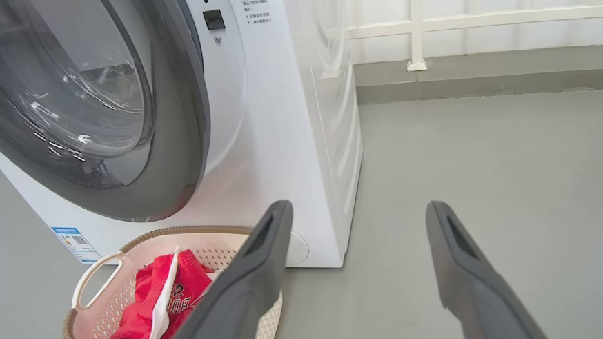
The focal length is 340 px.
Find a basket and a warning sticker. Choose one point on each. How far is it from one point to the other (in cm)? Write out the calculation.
Basket: pixel (214, 243), depth: about 62.9 cm
Warning sticker: pixel (70, 236), depth: about 70.3 cm
Offset in the image plane: about 33.5 cm
Depth offset = 70.3 - 62.9 = 7.4 cm
Total distance = sqrt(offset in the image plane^2 + depth offset^2) = sqrt(33.5^2 + 7.4^2) = 34.3 cm
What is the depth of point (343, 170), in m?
0.694
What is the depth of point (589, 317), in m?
0.539
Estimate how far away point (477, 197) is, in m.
0.806
